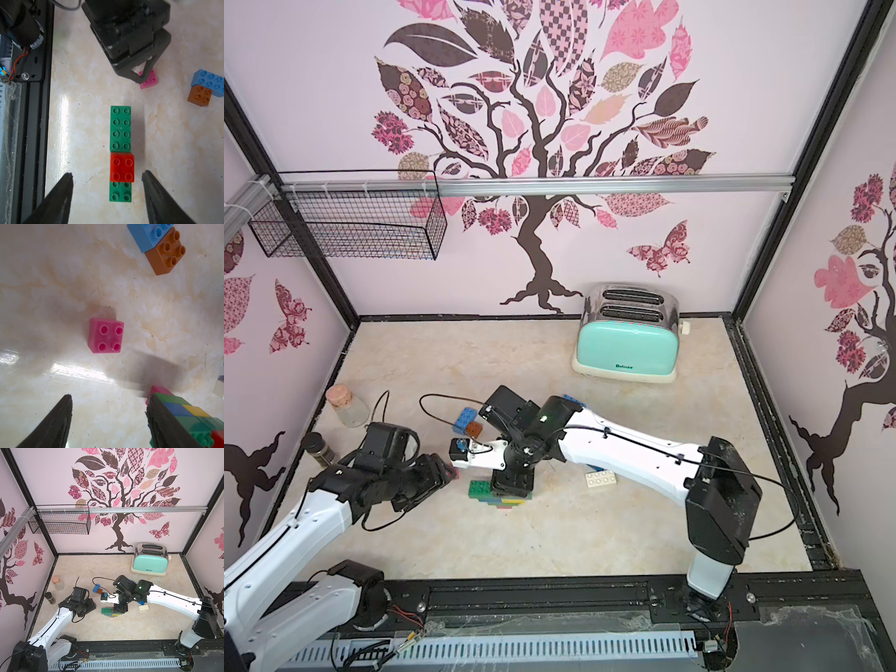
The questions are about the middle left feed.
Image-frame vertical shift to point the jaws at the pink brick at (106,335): Up.
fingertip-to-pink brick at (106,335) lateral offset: 2 mm left.
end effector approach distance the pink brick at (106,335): 46 mm.
